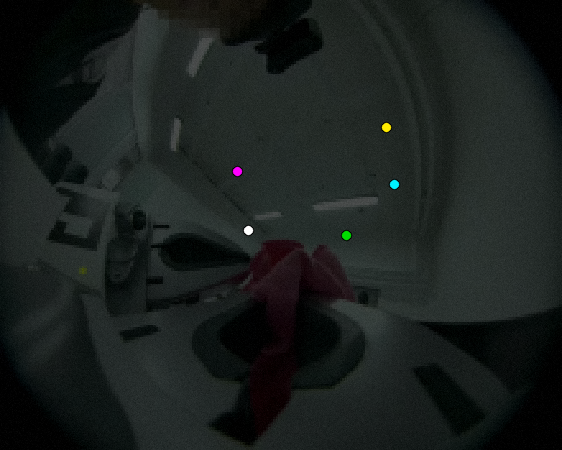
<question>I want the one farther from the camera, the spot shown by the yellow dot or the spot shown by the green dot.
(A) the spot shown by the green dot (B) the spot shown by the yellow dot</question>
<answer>A</answer>
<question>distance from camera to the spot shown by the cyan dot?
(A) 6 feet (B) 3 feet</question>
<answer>A</answer>
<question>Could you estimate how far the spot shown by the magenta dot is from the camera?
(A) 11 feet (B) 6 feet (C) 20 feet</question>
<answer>A</answer>
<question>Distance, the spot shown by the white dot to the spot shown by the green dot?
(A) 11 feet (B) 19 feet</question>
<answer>A</answer>
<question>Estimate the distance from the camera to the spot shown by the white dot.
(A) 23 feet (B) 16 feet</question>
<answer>B</answer>
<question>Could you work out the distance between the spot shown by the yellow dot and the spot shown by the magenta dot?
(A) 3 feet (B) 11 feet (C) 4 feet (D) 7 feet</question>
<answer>B</answer>
